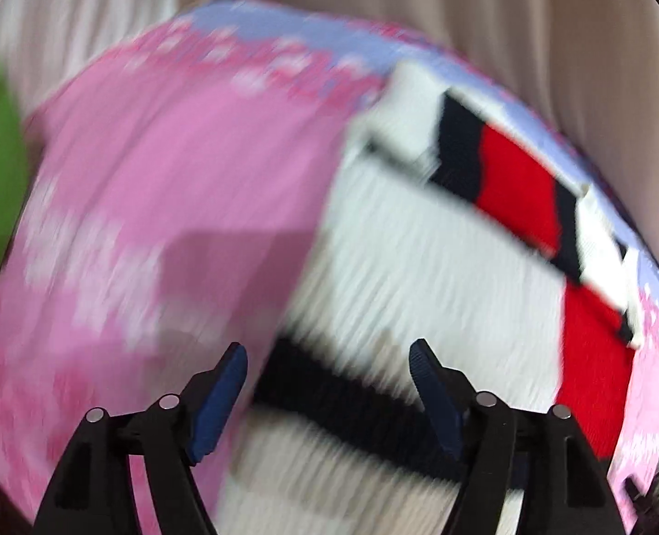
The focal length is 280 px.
the point at x=391, y=313 depth value - 6.0 inches
farther target (the point at x=162, y=407, the small garment at x=419, y=269) - The small garment at x=419, y=269
distance from camera to the point at x=183, y=230 - 6.1 inches
measured depth of the point at x=337, y=399 - 5.2 inches
the point at x=220, y=307 distance from viewpoint - 5.7 inches
the point at x=104, y=405 camera distance - 4.2 inches
the point at x=402, y=390 depth estimate - 5.5 inches
